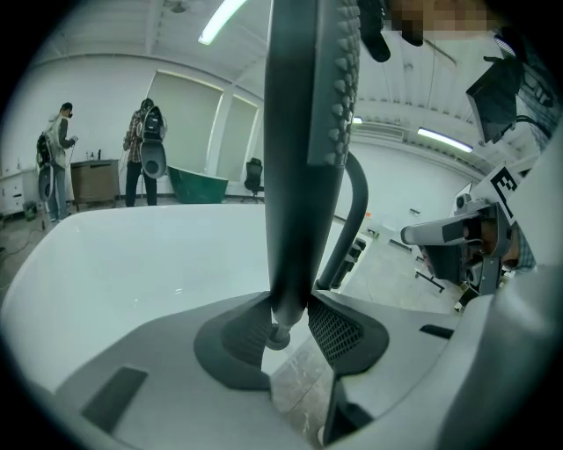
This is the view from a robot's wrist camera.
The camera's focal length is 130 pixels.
Operator: Say how far the surface at column 228, row 248 is from the surface at column 391, row 253. Give it in cm. Reply in plain English.
Robot: 314.4 centimetres
Operator: Say how far the surface at column 277, row 253 is from the surface at column 187, row 252. Give it in cm. Reply in plain English.
Robot: 74.6 centimetres
Operator: Say how far the surface at column 374, row 289 is from the surface at column 283, row 194. Give it in cm. Reply in plain English.
Robot: 169.7 centimetres
Operator: depth of the surface at column 391, row 253
Give it in cm. Reply in plain English.
Robot: I'd say 237.8 centimetres.
Operator: What distance is the surface at column 277, row 253 from the camera at (cm)? Reply in plain English.
Robot: 8.5 centimetres or so.
Operator: distance camera the surface at column 244, row 158
Give it in cm. Reply in plain English.
Robot: 325.6 centimetres, roughly.
